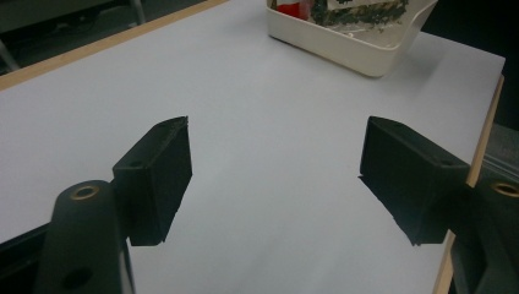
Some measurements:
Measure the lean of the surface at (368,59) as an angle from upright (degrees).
7

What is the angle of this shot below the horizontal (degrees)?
48

